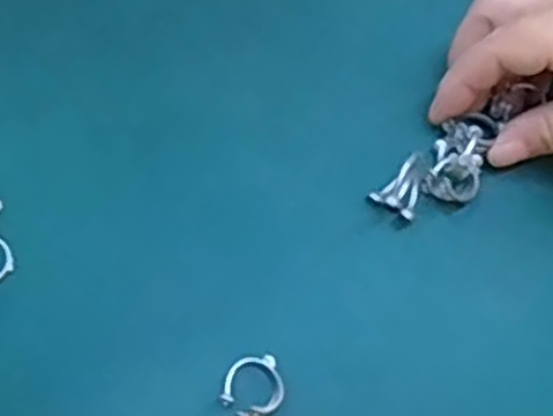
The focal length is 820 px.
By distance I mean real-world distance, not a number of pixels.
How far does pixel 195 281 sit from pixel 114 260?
0.033 m

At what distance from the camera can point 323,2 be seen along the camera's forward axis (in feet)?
1.232

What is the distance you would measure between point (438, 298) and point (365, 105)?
0.088 m

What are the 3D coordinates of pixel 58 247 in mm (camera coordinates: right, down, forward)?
(-85, 16, 319)

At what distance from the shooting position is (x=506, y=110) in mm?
343

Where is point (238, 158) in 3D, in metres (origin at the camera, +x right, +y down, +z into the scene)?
(-0.016, -0.020, 0.342)

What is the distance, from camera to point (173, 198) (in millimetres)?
333

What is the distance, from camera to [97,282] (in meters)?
0.317

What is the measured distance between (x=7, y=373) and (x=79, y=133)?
0.330 feet

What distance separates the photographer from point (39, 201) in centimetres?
32.5

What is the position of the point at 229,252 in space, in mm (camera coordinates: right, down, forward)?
(-19, 18, 327)

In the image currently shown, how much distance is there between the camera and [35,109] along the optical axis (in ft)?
1.115

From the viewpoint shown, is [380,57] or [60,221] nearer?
[60,221]

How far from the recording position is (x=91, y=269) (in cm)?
31.8

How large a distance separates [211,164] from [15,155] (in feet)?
0.263

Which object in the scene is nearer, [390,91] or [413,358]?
[413,358]

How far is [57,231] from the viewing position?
0.322m

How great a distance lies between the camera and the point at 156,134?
343mm

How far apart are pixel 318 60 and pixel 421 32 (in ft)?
0.164

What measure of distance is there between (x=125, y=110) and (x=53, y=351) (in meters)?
0.104
